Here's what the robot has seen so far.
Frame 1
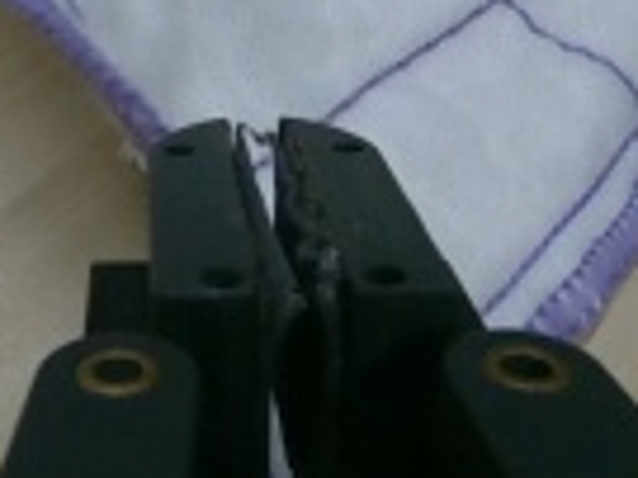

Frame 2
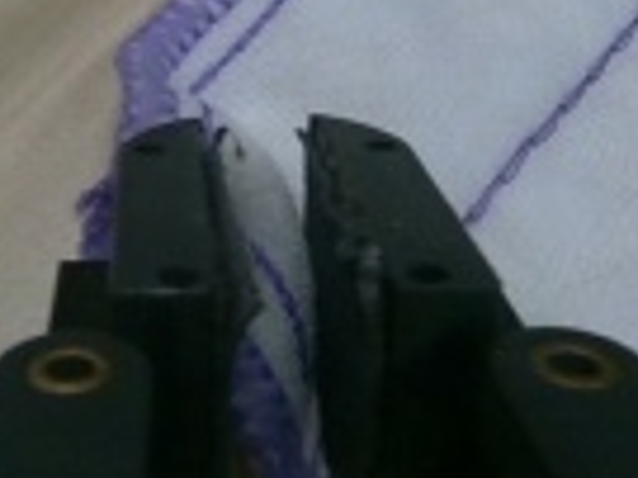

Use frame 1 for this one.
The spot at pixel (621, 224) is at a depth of 16 centimeters.
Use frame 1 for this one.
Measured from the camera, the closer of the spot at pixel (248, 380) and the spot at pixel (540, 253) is the spot at pixel (248, 380).
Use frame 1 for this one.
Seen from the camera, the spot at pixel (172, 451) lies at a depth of 6 centimeters.
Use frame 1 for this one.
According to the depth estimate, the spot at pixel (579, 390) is 7 centimeters from the camera.
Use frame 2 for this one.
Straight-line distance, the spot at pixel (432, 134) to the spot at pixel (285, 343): 3 centimeters.
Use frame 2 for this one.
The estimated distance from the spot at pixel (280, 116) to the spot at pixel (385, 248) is 3 centimeters.
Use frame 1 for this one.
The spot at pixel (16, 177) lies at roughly 14 centimeters from the camera.
